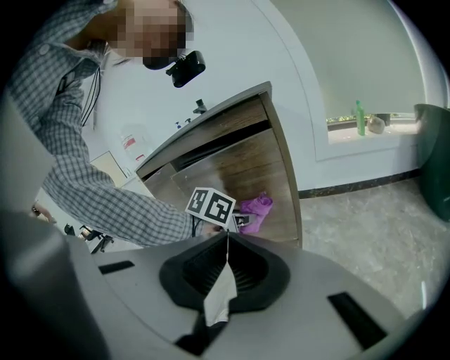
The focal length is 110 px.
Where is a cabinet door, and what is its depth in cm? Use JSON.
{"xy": [246, 165], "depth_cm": 27.5}
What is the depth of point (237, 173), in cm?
29.5
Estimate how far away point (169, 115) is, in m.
0.793
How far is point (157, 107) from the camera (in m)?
0.775
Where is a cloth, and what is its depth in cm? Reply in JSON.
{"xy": [255, 209], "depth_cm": 29.4}
